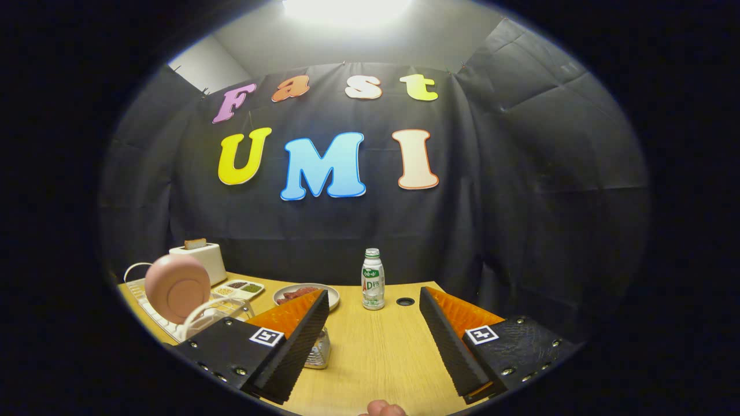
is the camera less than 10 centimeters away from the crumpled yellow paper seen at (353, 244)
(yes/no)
There isn't a crumpled yellow paper in this view.
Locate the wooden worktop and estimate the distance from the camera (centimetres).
(376, 352), 26.8 centimeters
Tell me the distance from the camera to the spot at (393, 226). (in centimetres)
70.3 centimeters
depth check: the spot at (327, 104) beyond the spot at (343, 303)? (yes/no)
Yes
